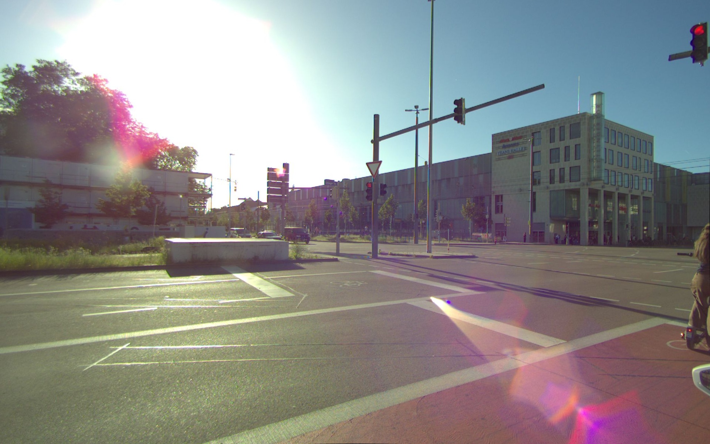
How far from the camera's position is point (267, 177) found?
32554mm

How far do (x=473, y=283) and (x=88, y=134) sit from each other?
6205 centimetres

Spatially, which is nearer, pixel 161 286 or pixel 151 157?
pixel 161 286

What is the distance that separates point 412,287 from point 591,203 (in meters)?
65.6

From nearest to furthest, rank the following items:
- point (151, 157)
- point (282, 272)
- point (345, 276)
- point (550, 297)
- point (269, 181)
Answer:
point (550, 297)
point (345, 276)
point (282, 272)
point (269, 181)
point (151, 157)

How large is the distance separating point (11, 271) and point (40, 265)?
1.97 ft

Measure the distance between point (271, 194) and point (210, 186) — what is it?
60.7 ft

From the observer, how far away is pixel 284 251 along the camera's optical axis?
44.8 feet

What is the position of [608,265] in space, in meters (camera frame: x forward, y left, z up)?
(14.64, -10.10, -1.56)

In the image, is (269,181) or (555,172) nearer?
(269,181)

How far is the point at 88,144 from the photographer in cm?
4998

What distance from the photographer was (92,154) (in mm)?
46504

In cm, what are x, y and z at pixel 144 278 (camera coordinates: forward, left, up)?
(879, 516, -125)

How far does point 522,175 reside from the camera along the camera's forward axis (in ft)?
225

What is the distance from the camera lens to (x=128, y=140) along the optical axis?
49466mm

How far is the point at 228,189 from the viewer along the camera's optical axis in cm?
4314

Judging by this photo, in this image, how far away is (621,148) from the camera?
222 feet

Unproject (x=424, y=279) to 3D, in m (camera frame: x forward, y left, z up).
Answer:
(9.47, -1.73, -1.38)

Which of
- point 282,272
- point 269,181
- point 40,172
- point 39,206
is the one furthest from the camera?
point 40,172

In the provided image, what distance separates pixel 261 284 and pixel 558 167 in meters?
67.4

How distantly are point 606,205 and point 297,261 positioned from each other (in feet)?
228

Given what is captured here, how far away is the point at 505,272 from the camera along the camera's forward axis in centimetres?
1151

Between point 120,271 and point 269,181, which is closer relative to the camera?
point 120,271
